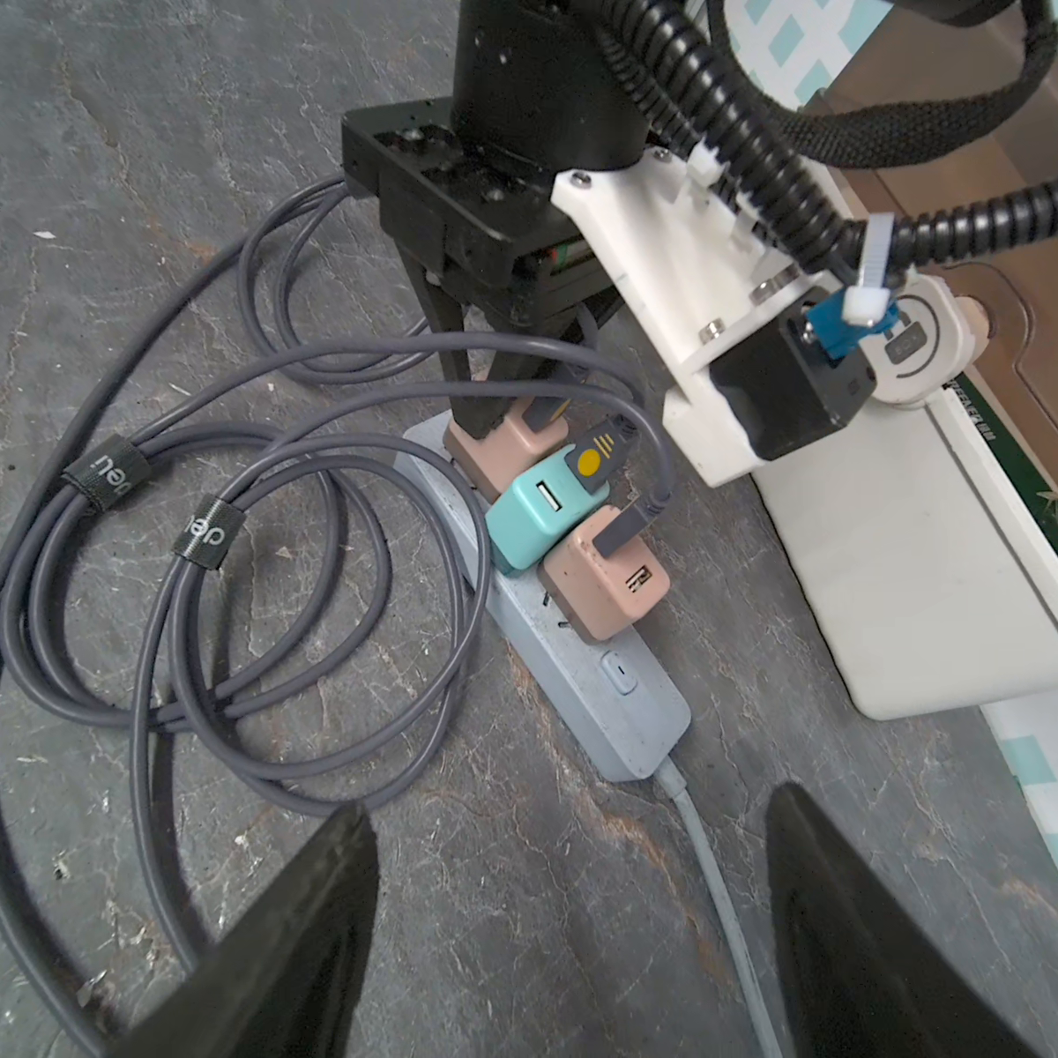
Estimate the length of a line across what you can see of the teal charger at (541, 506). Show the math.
Physical size ≈ 4.5 cm
Edges: (493, 551), (576, 475)
Size in the image = √((576 - 493)² + (551 - 475)²) = 113 px
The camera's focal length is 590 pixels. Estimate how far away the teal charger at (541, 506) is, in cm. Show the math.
Depth = focal length × physical size / size in the image = 590 × 4.5 / 113 = 23.5 cm
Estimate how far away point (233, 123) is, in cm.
32.9
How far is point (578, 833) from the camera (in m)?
0.251
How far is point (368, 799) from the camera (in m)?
0.218
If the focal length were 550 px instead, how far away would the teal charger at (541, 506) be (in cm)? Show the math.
Depth = focal length × physical size / size in the image = 550 × 4.5 / 113 = 21.9 cm
